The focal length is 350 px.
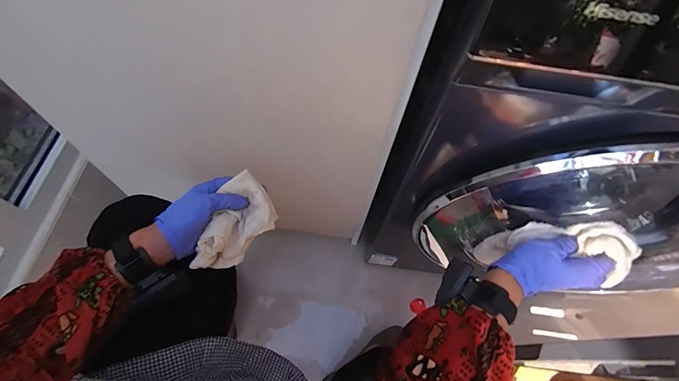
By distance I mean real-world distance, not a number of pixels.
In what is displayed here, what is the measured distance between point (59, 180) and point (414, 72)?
80.6cm

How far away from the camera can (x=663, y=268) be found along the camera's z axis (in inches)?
23.71

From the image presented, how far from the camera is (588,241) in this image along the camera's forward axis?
0.443 meters

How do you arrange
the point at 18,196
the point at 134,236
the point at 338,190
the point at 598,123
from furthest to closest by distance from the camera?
1. the point at 338,190
2. the point at 18,196
3. the point at 134,236
4. the point at 598,123

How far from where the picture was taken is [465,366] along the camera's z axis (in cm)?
37.3

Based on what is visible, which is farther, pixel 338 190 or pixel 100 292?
pixel 338 190

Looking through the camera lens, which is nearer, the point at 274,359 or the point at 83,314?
the point at 83,314

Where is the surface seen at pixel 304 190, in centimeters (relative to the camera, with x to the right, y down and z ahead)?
(-10.9, -0.1, 107.0)

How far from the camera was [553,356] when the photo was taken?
51.0 centimetres

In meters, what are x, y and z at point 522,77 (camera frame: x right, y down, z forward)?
(0.168, -0.104, 0.320)

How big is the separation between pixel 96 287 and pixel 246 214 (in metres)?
0.190

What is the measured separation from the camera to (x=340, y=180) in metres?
1.037

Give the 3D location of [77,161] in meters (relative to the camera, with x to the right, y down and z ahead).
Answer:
(-0.604, -0.066, 0.801)

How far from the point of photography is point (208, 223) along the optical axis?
1.521 feet

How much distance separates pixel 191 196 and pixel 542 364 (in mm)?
770

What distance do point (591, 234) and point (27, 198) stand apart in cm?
99.6

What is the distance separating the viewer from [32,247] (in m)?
0.729

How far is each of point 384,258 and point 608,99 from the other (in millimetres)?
608

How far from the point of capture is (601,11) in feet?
0.869

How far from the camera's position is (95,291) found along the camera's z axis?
0.389 meters

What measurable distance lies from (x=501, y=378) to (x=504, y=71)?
31.3 centimetres

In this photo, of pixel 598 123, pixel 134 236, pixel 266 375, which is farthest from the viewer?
pixel 266 375

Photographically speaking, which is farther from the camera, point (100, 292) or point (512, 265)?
point (512, 265)
